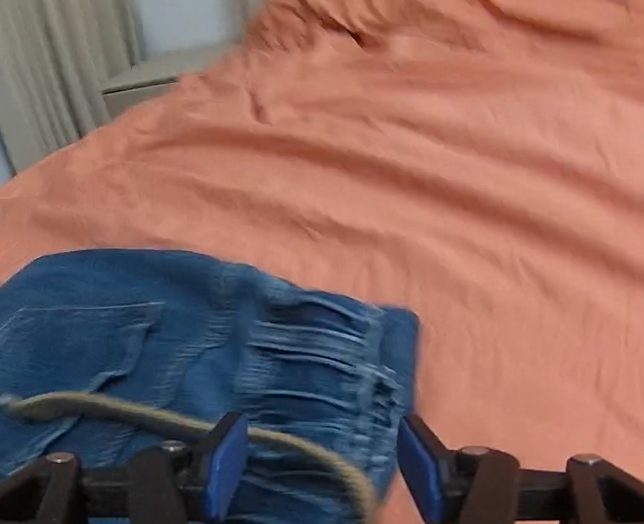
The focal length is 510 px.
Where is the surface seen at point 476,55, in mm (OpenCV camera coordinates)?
(220, -300, 671)

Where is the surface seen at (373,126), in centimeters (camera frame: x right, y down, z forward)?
(5.1, -13.7, 50.2)

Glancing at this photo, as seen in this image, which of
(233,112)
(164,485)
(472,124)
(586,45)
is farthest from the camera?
(586,45)

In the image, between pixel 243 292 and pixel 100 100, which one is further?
pixel 100 100

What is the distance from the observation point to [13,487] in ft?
0.231

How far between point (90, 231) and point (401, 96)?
36.9 centimetres

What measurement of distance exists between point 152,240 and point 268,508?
0.254 m

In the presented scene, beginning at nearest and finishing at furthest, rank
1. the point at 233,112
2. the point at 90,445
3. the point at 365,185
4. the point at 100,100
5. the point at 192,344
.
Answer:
the point at 90,445 → the point at 192,344 → the point at 365,185 → the point at 233,112 → the point at 100,100

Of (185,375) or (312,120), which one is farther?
(312,120)

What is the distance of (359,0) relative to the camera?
0.857 metres

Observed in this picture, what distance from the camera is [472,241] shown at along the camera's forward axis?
1.085 ft

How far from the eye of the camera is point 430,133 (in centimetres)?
47.5

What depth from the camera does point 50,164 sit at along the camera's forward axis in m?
0.558

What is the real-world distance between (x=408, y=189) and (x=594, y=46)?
56.0 centimetres

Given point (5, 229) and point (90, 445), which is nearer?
point (90, 445)

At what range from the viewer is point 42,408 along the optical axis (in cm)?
22.4

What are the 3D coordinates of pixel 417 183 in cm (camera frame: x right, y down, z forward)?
(7.3, -6.1, 38.6)

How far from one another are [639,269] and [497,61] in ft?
1.508

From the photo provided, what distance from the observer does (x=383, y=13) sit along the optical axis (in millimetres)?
820

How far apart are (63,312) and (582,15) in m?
0.849

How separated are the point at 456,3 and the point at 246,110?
44.2 centimetres

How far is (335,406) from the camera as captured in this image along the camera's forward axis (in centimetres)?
20.5

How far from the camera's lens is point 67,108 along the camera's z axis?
117.7 centimetres
